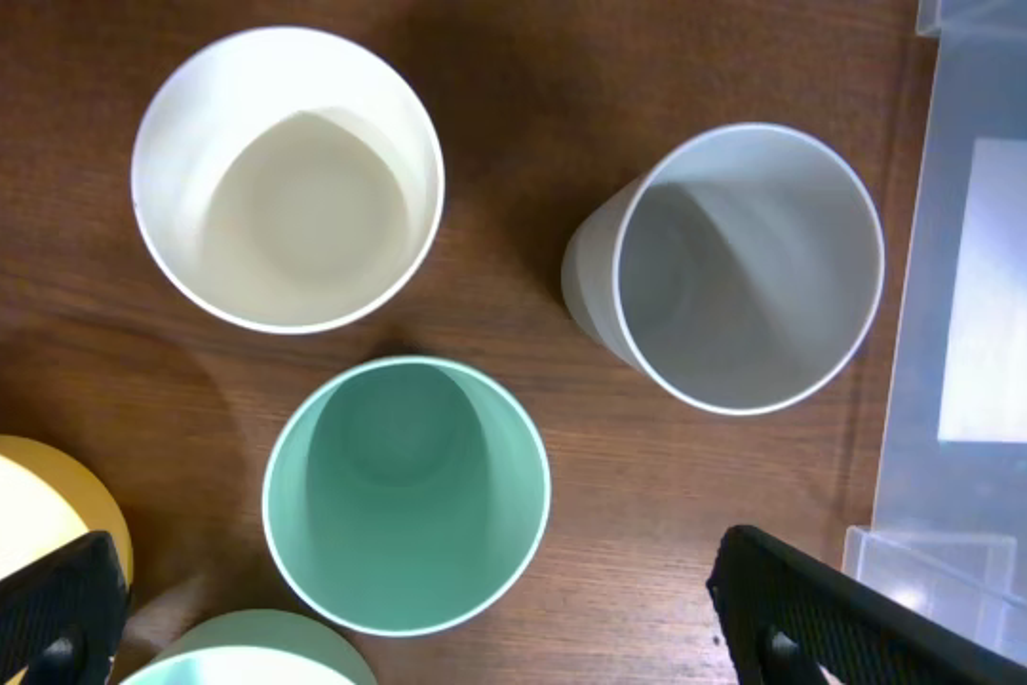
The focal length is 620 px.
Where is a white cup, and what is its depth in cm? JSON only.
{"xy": [725, 257], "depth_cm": 22.8}
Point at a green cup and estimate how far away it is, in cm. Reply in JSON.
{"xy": [409, 476], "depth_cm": 24.7}
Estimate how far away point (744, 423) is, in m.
0.257
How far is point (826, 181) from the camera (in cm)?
16.8
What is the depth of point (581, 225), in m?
0.235
